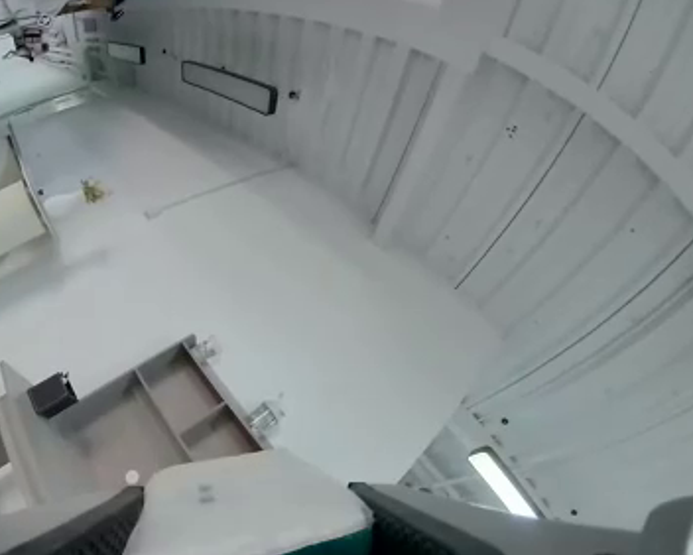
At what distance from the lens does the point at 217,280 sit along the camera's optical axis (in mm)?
1411

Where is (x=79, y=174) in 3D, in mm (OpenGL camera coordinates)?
(-1973, 959, -1737)

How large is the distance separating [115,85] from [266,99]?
387.8 cm

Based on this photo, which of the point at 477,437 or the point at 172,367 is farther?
the point at 477,437

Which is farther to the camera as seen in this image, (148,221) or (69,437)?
(148,221)

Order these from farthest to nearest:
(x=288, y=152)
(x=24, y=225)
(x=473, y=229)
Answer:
(x=288, y=152), (x=473, y=229), (x=24, y=225)

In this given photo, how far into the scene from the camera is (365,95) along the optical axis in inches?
76.68

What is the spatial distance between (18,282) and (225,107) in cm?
247.4

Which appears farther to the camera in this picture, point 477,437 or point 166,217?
point 477,437

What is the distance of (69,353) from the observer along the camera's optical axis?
862 mm

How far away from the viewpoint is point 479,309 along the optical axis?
1990mm

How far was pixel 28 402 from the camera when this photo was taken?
1.479ft

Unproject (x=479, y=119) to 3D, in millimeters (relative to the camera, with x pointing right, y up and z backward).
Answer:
(739, 856, -1615)

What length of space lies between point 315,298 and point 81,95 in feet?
16.103

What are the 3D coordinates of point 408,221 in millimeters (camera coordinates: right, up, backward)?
(416, 376, -2104)

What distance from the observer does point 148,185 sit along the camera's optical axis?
1827 millimetres

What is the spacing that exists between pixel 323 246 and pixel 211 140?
5.501 feet

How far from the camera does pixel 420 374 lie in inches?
56.77

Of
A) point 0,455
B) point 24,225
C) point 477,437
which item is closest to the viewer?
point 0,455

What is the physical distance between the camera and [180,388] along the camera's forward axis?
37.94 inches

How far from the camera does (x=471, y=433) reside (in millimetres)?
2179

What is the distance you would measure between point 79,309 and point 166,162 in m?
1.557

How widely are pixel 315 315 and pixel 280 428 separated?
599mm
